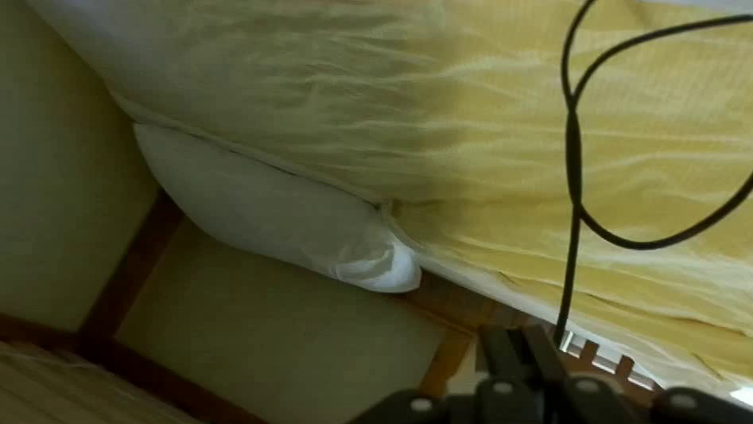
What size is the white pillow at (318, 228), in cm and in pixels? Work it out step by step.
Actual size ≈ 64.3 cm
Opposite edges: (151, 168), (418, 265)
Size in pixels = √((418 - 151)² + (265 - 168)²) = 284 px
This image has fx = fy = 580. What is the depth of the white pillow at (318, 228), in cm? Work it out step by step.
Distance from the camera = focal length × actual size / size in pixels = 580 × 64.3 / 284 = 131.3 cm
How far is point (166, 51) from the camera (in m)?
0.937
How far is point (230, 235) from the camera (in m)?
1.397
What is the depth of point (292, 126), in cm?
100.9
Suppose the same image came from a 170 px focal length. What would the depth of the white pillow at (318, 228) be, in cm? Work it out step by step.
Distance from the camera = focal length × actual size / size in pixels = 170 × 64.3 / 284 = 38.5 cm
